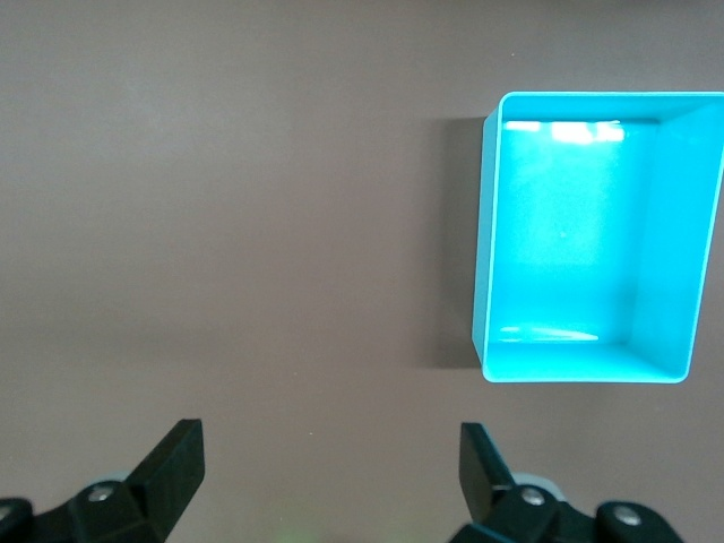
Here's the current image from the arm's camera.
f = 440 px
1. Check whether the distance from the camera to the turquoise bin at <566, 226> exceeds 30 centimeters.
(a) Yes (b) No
a
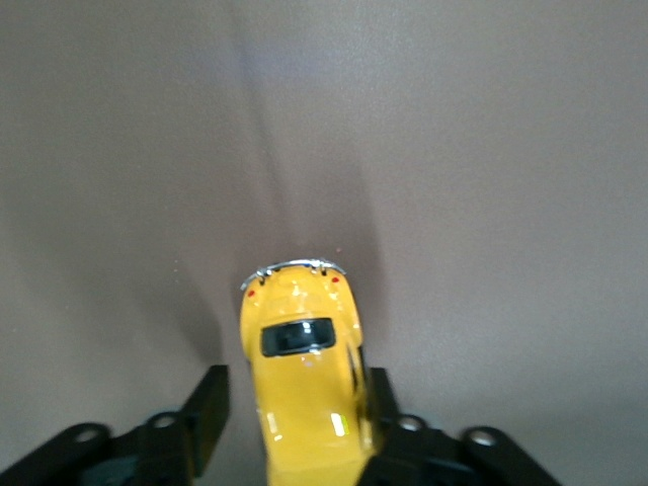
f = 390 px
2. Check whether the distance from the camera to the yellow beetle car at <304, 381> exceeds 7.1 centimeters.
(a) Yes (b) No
a
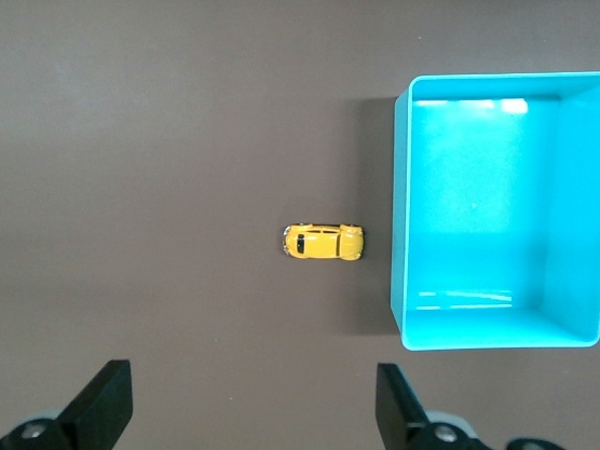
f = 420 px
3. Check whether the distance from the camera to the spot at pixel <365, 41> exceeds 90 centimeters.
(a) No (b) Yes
a
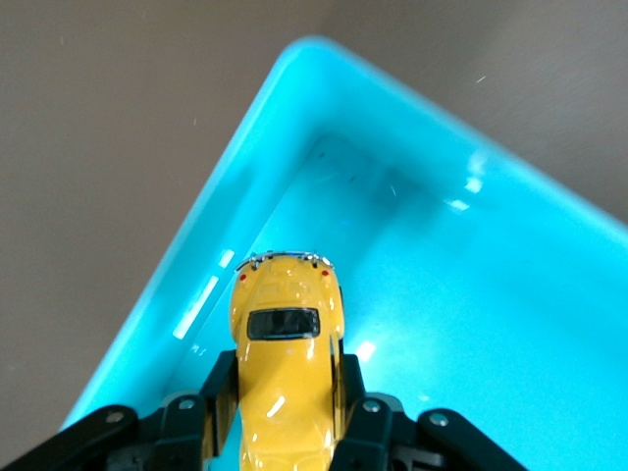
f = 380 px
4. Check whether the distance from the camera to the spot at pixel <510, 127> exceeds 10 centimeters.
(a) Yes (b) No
a
